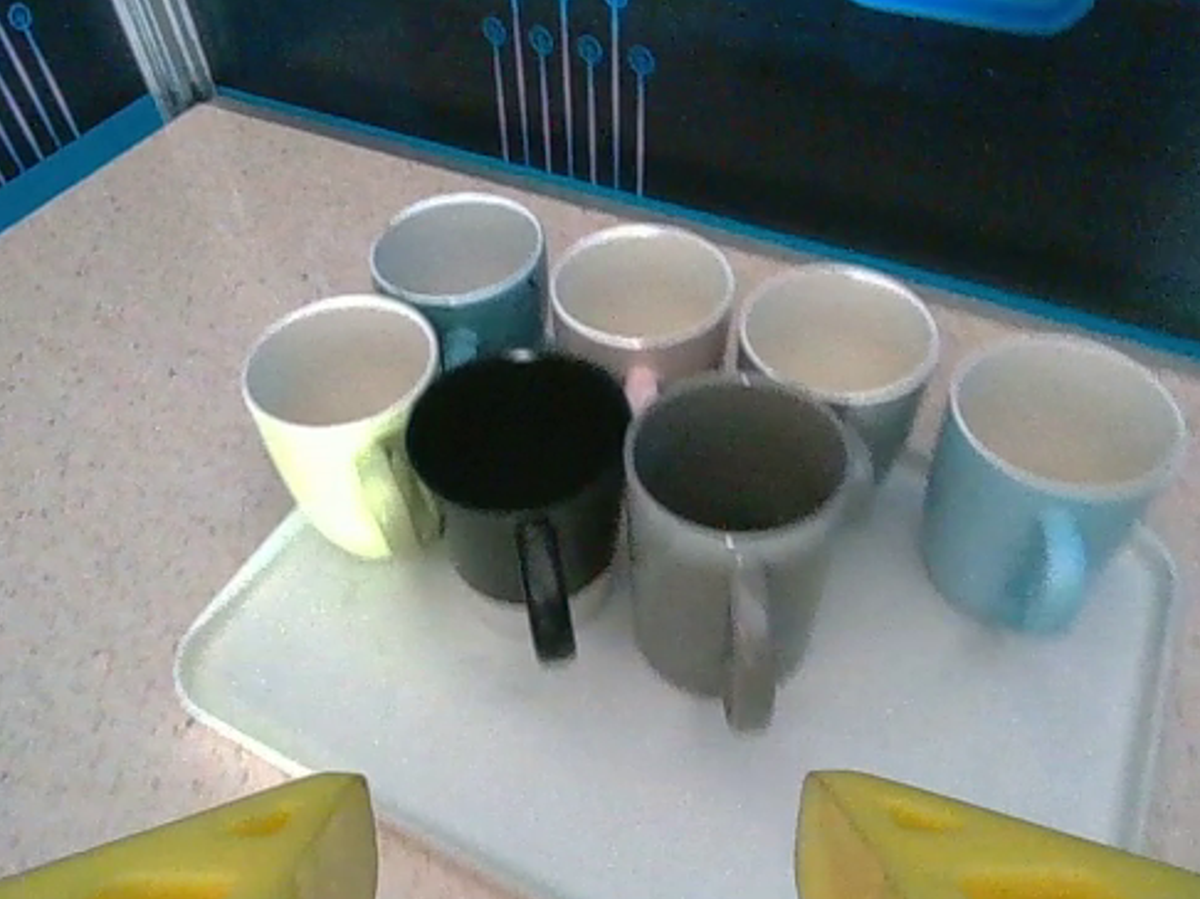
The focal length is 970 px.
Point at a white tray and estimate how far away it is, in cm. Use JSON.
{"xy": [598, 786], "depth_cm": 38.0}
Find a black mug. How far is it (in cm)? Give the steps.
Location: (514, 433)
Edge pixels: (500, 599), (526, 351)
Size in pixels = sqrt((526 - 500)^2 + (599 - 351)^2) = 249 px
Real size ≈ 10.1 cm
Distance from the camera = focal length * real size / size in pixels = 970 * 10.1 / 249 = 39.3 cm
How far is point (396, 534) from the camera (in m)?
0.430
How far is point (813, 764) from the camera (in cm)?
38.0
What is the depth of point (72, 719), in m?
0.416
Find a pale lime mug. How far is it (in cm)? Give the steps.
Location: (339, 371)
Edge pixels: (340, 297), (340, 547)
Size in pixels = 547 - 297 = 250 px
Real size ≈ 11.1 cm
Distance from the camera = focal length * real size / size in pixels = 970 * 11.1 / 250 = 43.1 cm
